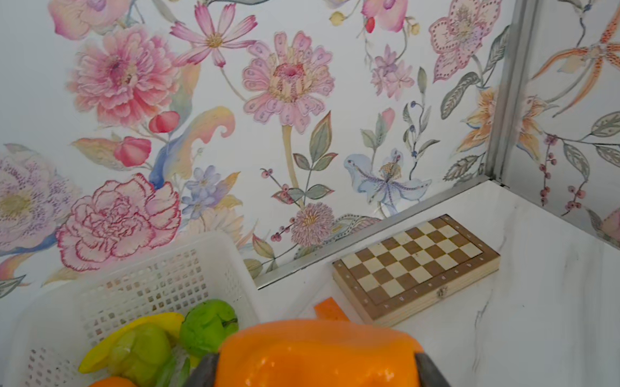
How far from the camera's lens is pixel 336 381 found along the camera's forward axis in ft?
0.27

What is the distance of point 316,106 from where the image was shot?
1.887 feet

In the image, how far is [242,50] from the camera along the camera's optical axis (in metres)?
0.48

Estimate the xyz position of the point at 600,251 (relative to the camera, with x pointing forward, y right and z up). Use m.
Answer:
(0.602, 0.486, -0.089)

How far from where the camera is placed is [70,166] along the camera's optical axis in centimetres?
44.4

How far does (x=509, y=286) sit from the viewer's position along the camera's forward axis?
1.849 feet

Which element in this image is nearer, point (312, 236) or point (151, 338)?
point (151, 338)

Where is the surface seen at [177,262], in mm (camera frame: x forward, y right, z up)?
(542, -195, -93)

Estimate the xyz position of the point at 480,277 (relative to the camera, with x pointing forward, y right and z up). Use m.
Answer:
(0.575, 0.271, -0.122)

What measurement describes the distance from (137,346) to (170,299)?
10.5 cm

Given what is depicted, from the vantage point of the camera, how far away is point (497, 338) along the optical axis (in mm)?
497

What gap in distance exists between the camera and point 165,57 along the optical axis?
1.447 ft

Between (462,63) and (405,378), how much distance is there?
70.7 cm

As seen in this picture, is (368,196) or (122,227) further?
(368,196)

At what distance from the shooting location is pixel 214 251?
0.55m

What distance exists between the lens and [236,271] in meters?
0.49

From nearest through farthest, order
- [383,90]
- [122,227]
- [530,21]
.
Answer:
[122,227] → [383,90] → [530,21]

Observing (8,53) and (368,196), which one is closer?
(8,53)

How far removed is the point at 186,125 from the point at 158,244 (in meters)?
0.17

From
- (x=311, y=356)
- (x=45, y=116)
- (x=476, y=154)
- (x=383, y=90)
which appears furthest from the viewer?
(x=476, y=154)

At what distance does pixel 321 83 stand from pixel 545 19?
0.46 meters

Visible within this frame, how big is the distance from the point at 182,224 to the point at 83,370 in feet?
0.69

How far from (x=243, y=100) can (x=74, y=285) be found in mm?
324
